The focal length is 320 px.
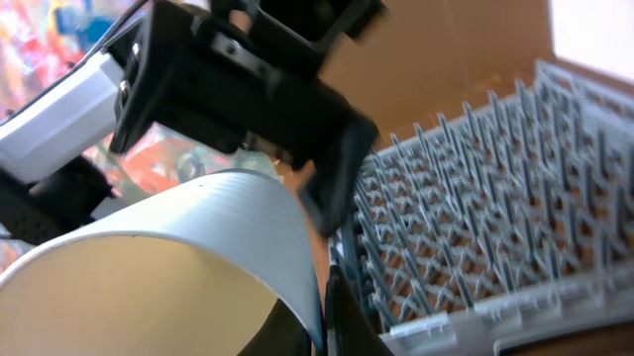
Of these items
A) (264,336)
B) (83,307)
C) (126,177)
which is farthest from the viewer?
(126,177)

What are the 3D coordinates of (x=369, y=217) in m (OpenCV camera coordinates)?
(0.108, 0.080, 0.634)

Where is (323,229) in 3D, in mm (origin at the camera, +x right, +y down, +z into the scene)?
(5, 28, 169)

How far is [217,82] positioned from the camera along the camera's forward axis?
0.174 meters

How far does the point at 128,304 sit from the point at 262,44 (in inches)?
5.33

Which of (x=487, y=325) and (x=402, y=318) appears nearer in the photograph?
(x=487, y=325)

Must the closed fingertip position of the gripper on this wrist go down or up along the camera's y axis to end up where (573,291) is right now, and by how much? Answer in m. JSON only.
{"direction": "down", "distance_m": 0.082}

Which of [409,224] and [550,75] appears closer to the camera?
[409,224]

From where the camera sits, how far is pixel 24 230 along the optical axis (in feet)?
1.045

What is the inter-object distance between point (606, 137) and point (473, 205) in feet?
0.734

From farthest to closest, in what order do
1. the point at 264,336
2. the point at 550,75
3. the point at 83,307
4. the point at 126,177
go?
the point at 126,177, the point at 550,75, the point at 83,307, the point at 264,336

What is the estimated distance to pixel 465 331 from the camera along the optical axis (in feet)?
1.164

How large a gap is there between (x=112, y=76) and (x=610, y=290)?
0.496m

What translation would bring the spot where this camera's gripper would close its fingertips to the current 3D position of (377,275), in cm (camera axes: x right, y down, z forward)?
(10.4, 12.6, 42.6)

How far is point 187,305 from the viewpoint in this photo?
0.428 feet

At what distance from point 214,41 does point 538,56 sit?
94.8cm

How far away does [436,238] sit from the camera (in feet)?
1.745

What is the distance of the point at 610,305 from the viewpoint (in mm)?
328

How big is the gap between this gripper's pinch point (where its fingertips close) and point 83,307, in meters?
0.079

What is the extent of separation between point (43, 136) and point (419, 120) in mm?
814

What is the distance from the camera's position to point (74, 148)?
11.35 inches

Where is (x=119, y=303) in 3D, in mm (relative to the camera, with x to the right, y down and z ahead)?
(-71, 46, 116)

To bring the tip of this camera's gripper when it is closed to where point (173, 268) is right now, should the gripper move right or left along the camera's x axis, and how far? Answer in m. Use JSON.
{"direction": "left", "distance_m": 0.057}

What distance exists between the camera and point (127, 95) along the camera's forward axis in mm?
164

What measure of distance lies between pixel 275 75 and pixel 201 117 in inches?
1.90

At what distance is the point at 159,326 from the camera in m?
0.122

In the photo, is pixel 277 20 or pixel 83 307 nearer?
pixel 83 307
